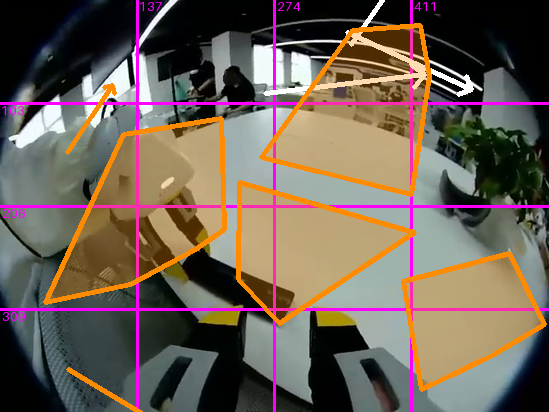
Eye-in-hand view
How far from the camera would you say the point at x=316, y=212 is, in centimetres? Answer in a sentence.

Looking through the camera, the point at x=316, y=212 is about 30.8 cm away.

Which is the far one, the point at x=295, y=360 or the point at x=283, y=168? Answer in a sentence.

Comparing the point at x=295, y=360 with the point at x=283, y=168, the object at greater depth is the point at x=283, y=168.

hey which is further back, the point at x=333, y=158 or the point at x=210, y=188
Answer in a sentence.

Comparing the point at x=333, y=158 with the point at x=210, y=188, the object at greater depth is the point at x=333, y=158.

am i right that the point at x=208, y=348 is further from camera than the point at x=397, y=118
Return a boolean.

False

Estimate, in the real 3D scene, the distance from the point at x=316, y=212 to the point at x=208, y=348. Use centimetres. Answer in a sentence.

The actual distance between the point at x=316, y=212 and the point at x=208, y=348 is close to 27.6 cm.

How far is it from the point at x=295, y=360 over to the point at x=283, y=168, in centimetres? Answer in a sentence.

The distance from the point at x=295, y=360 to the point at x=283, y=168 is 39.1 cm.

